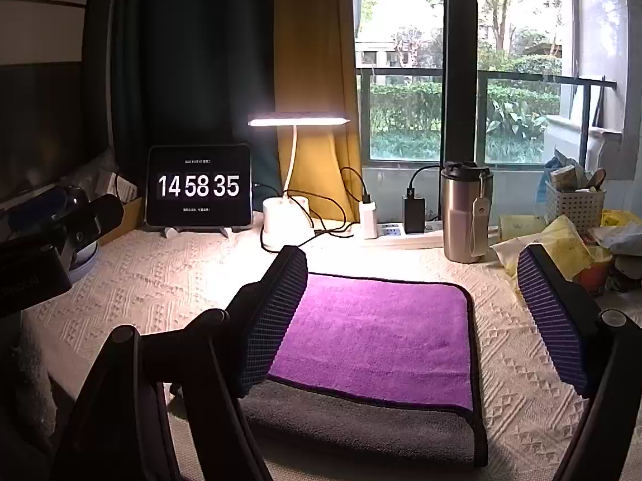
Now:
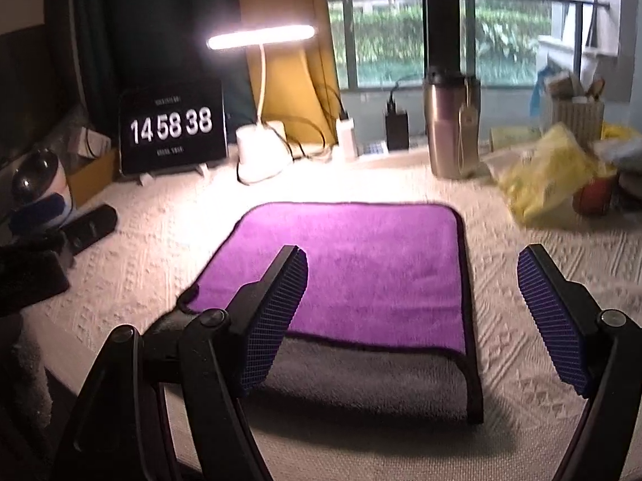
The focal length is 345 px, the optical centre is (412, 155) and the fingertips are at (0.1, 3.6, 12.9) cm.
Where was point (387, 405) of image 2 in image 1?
[407, 450]
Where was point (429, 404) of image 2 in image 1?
[442, 450]
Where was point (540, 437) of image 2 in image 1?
[535, 478]
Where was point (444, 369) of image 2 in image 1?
[455, 423]
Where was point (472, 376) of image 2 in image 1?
[478, 429]
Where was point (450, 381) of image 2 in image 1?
[460, 433]
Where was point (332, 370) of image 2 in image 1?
[358, 421]
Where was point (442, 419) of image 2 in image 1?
[453, 462]
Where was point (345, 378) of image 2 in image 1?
[370, 427]
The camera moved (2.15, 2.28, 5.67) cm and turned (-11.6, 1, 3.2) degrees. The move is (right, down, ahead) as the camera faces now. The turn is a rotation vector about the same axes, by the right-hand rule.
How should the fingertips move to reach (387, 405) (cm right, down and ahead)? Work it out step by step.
Match in image 1: (407, 450)
Lens distortion: too large to triangulate
Estimated depth: about 18.9 cm
Right of the camera: about -1.7 cm
Down from the camera: about 17.1 cm
Offset = (right, down, depth) - fingertips = (-1.7, 17.1, 18.9) - (0.1, 3.6, 12.9) = (-1.8, 13.5, 6.0) cm
Between the fingers? no
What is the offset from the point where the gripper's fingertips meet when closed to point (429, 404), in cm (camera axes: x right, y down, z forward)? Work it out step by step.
Match in image 1: (442, 450)
Lens distortion: too large to triangulate
Estimated depth: about 19.0 cm
Right of the camera: about 1.2 cm
Down from the camera: about 17.1 cm
Offset = (right, down, depth) - fingertips = (1.2, 17.1, 19.0) - (0.1, 3.6, 12.9) = (1.1, 13.5, 6.1) cm
Between the fingers? no
